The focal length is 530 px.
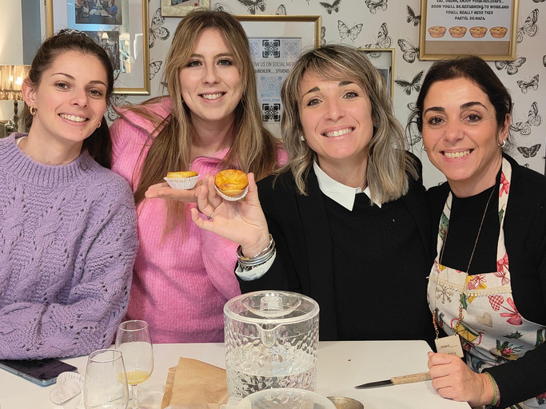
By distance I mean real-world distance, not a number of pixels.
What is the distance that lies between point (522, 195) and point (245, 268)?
87 centimetres

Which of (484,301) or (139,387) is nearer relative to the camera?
(139,387)

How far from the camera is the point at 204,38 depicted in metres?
2.03

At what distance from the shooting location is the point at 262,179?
2000mm

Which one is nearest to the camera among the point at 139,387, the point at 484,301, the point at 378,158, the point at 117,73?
the point at 139,387

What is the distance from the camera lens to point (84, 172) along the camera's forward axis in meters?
1.81

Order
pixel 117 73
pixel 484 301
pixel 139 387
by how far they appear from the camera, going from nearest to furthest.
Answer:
pixel 139 387
pixel 484 301
pixel 117 73

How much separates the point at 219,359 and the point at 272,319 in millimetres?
524

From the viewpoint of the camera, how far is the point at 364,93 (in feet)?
6.13

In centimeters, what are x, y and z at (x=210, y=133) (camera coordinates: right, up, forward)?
(-26, 29, 218)

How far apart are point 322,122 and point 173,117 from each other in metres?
0.66

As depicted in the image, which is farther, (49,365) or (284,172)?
(284,172)

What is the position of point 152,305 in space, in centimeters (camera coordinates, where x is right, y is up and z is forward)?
(-46, -38, 201)

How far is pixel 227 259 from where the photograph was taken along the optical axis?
6.10 ft

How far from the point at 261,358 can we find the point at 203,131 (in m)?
1.31

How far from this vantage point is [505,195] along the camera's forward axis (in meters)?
1.65

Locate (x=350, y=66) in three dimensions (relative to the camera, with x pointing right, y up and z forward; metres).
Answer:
(0.27, 0.48, 1.83)

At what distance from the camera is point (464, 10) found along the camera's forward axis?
3019 millimetres

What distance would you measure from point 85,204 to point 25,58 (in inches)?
151

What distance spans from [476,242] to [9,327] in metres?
1.42

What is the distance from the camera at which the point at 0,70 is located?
452 centimetres

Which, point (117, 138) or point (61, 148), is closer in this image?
point (61, 148)

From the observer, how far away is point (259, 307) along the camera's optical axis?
1130 mm
